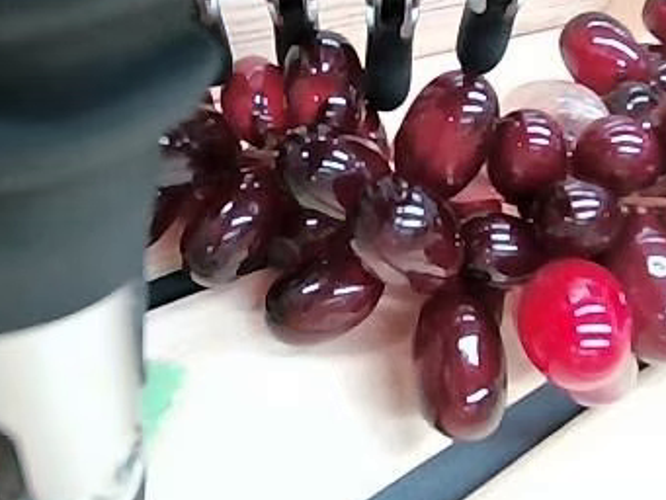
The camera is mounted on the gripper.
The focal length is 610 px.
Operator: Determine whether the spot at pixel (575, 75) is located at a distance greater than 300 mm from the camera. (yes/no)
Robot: No.
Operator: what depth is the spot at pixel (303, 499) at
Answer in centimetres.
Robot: 14.6 cm.
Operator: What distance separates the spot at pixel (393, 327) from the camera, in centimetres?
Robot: 18.1 cm.
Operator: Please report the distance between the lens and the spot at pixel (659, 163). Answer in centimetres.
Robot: 15.1 cm.
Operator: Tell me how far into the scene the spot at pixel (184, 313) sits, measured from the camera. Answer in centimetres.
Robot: 16.9 cm.
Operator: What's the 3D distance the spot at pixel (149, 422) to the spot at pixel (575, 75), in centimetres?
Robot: 16.4 cm.
